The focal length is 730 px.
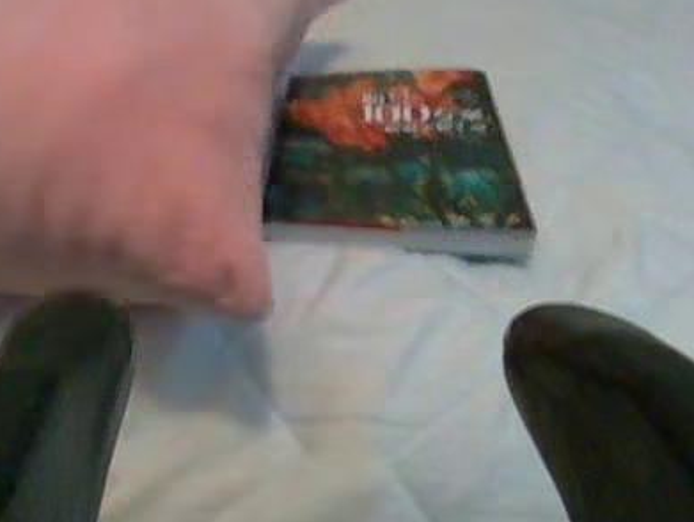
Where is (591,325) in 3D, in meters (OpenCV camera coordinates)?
(0.030, 0.008, 0.093)

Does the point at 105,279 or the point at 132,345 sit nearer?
the point at 132,345

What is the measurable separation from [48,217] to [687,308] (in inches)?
11.40

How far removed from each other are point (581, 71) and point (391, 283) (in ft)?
1.00

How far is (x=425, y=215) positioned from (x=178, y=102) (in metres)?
0.15

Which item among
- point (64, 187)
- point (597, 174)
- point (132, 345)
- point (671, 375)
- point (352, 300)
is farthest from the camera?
point (597, 174)

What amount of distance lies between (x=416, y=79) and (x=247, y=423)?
309mm

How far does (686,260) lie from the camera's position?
0.38 metres

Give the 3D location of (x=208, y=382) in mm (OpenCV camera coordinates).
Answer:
(-61, 54, 315)

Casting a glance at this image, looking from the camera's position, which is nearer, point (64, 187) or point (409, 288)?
point (64, 187)

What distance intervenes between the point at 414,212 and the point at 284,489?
0.17m

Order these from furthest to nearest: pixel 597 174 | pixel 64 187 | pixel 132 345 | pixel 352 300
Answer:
pixel 597 174
pixel 352 300
pixel 64 187
pixel 132 345

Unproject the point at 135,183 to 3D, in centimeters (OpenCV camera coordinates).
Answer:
(-8.1, -2.9, 27.1)

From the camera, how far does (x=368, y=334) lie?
336mm

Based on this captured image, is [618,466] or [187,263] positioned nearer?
[618,466]

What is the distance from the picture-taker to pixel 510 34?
638 mm

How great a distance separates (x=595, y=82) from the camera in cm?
55.5

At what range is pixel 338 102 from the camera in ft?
1.62

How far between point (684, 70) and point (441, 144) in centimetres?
24.8

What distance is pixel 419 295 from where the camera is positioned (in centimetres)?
35.6

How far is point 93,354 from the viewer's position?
8.1cm

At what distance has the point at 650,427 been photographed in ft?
0.24

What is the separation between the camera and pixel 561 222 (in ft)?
1.34
